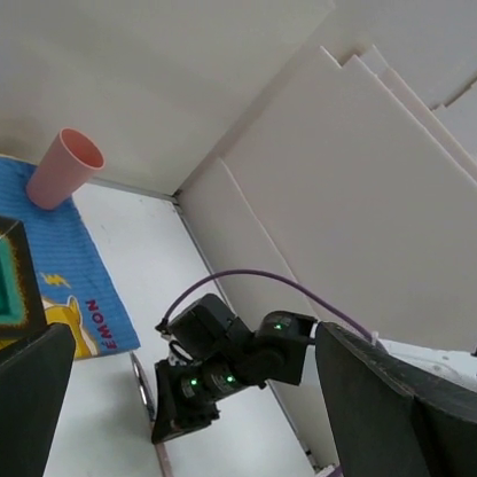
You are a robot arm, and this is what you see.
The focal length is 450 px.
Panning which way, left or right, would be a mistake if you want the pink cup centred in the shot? right
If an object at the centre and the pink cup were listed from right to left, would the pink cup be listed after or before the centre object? after
